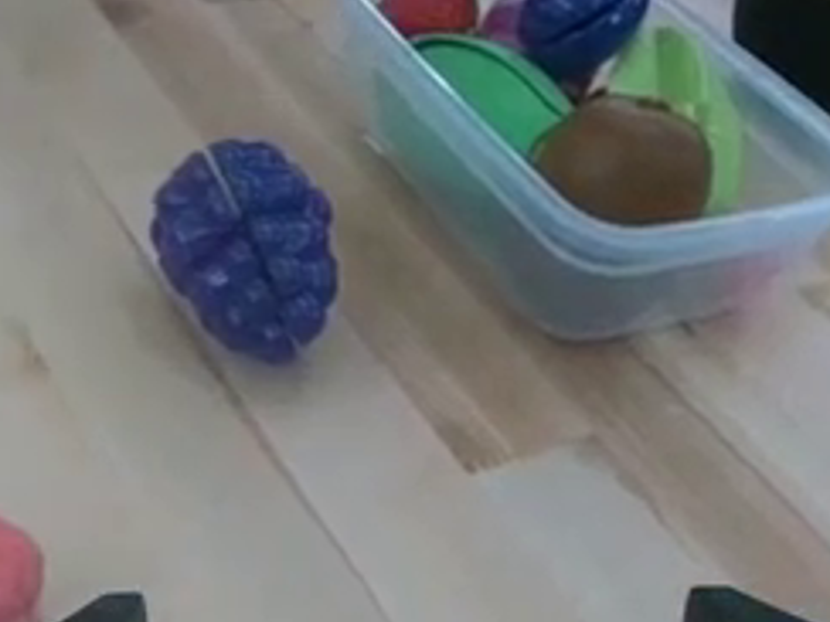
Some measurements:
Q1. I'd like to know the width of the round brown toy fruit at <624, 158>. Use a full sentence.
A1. The round brown toy fruit at <624, 158> measures 4.6 centimeters across.

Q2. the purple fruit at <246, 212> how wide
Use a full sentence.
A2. The estimated width of the purple fruit at <246, 212> is 5.8 centimeters.

